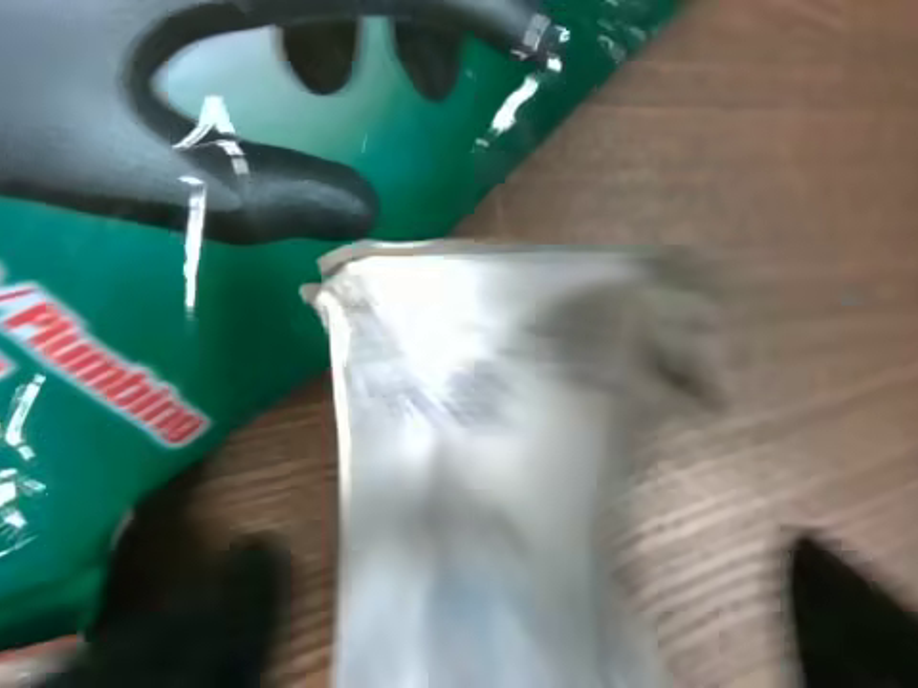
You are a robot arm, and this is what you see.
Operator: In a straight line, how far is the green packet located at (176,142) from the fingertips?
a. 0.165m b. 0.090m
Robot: b. 0.090m
